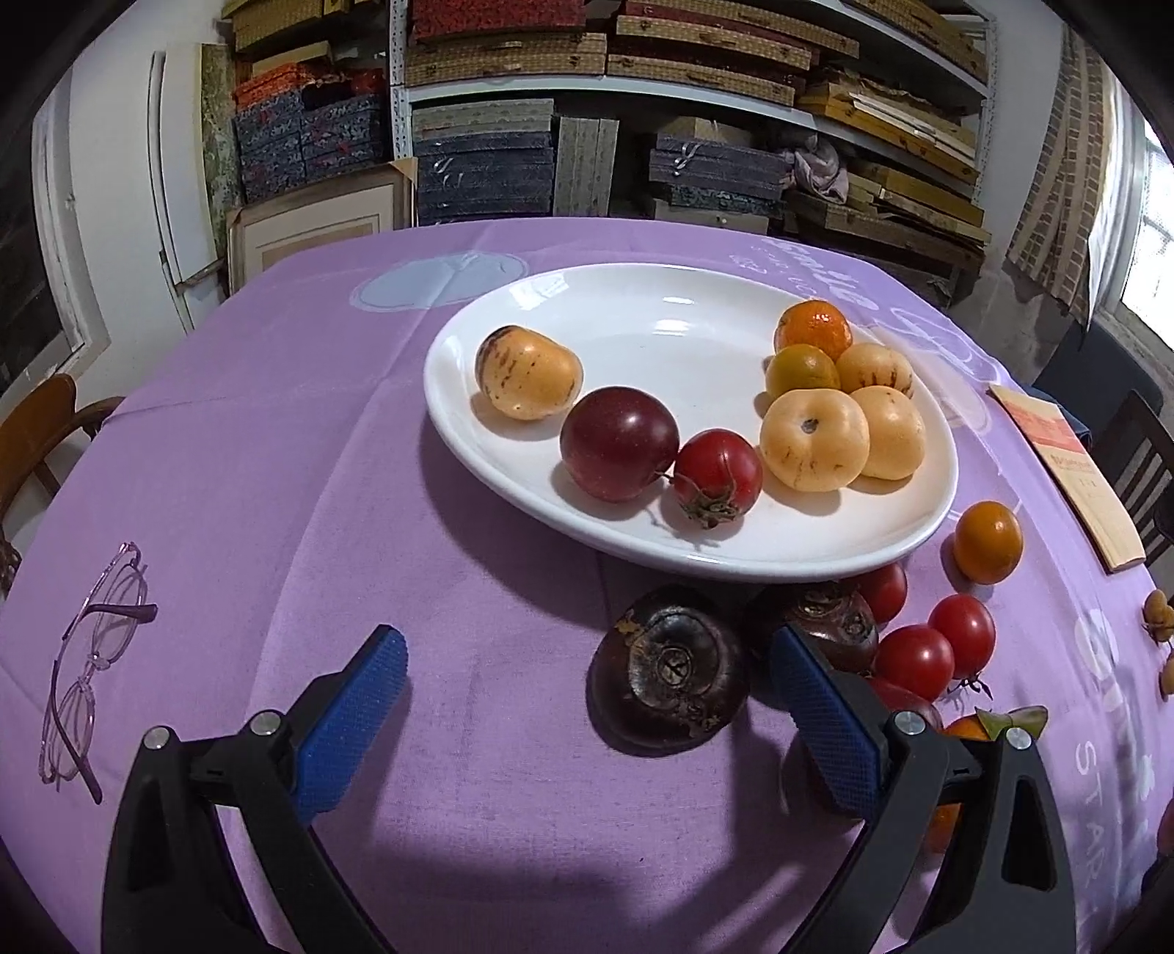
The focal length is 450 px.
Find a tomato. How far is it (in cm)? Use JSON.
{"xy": [717, 473], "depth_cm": 14.1}
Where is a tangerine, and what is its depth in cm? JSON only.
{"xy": [813, 329], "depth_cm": 20.5}
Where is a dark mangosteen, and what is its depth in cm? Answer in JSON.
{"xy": [670, 668], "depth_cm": 11.5}
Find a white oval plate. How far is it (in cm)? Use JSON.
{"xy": [660, 309], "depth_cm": 28.0}
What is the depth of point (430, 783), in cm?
10.5
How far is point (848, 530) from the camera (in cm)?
15.9
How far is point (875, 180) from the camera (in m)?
0.926
